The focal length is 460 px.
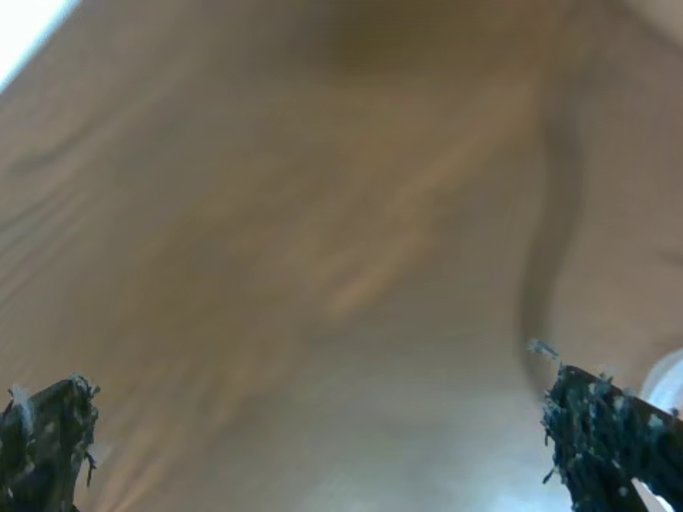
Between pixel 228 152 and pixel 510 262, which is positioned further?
pixel 228 152

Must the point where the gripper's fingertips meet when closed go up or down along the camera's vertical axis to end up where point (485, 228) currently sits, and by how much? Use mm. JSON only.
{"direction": "up", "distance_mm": 52}

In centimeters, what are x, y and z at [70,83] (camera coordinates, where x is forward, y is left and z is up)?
(36.0, 22.3, 14.2)

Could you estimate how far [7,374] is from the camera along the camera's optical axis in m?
0.365

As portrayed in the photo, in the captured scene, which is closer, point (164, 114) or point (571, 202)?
point (571, 202)

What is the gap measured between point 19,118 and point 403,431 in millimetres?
395

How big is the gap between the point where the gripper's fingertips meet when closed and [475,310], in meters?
0.222

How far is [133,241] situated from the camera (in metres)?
0.345

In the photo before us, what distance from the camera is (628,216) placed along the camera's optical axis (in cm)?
28.2

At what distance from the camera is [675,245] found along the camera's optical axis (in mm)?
277

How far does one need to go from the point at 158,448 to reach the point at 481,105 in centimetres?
33.2

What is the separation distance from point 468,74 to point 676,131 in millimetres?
122

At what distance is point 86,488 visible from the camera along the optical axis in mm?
347

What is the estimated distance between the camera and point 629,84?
11.18 inches

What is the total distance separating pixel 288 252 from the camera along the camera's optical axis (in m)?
0.322

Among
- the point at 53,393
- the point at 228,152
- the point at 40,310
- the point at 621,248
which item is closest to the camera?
the point at 53,393

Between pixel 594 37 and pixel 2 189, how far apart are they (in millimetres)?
456

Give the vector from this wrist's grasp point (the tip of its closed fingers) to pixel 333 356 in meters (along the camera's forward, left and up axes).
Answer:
(0.219, -0.002, -0.033)

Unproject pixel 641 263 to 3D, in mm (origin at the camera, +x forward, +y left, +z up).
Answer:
(280, -173, -4)

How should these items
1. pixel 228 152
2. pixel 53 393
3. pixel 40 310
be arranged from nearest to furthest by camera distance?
pixel 53 393
pixel 228 152
pixel 40 310

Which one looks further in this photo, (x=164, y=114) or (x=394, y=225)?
(x=164, y=114)

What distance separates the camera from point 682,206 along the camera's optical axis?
0.277 metres

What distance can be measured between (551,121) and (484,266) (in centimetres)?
9.7

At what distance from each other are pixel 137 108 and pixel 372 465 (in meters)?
0.313

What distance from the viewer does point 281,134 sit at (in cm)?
32.5

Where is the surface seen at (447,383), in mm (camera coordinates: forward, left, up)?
(299, -66, -81)

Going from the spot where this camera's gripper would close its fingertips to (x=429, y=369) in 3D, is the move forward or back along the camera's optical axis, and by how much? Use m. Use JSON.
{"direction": "forward", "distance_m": 0.206}
